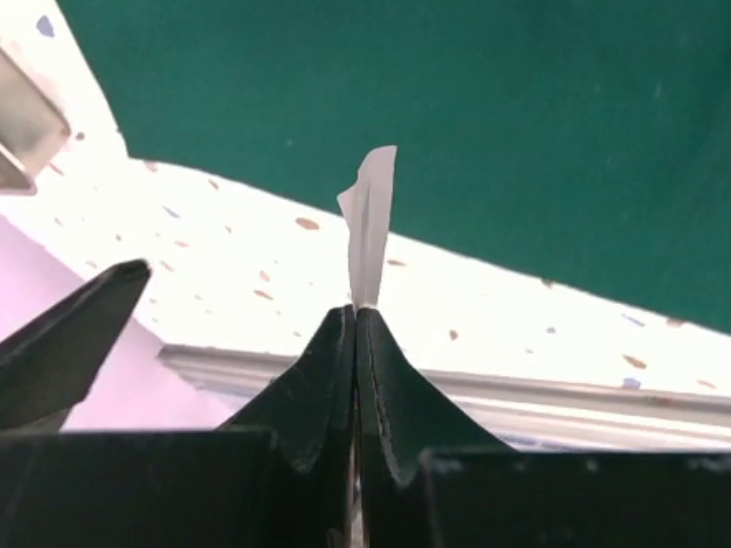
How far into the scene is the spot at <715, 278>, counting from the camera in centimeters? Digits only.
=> 28.3
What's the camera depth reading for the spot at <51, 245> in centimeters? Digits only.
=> 63.3
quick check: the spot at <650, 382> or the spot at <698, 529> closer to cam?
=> spot at <698, 529>
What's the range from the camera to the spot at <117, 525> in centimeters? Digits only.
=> 3.1
